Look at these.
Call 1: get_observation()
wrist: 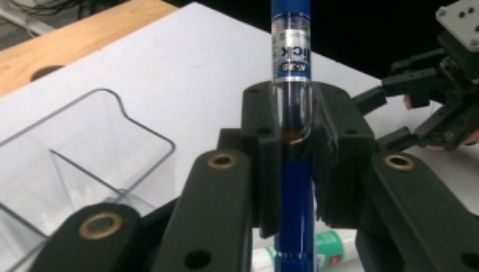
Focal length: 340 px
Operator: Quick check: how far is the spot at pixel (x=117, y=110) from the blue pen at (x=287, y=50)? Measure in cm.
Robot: 15.6
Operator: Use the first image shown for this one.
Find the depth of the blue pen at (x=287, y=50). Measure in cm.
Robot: 9.5
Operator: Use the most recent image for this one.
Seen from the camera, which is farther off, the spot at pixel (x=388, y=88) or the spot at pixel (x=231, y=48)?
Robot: spot at pixel (x=231, y=48)
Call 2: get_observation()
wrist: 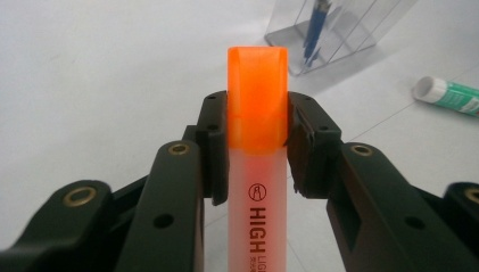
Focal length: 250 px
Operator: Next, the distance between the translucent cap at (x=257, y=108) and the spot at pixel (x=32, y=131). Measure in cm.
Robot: 17.2
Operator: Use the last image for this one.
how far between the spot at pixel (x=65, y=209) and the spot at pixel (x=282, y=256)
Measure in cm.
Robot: 8.5
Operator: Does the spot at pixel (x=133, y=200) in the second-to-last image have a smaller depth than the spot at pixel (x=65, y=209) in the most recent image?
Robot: no
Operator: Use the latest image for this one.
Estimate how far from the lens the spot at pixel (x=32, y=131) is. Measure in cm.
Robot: 17.5
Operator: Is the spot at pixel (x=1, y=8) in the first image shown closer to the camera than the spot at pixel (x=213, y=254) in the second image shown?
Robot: no
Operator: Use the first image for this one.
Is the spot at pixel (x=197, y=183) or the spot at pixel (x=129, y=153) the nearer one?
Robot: spot at pixel (x=197, y=183)
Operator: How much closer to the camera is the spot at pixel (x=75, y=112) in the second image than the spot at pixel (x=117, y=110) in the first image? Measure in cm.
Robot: 3.6
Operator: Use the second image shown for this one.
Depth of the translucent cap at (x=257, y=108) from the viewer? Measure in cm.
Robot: 10.0
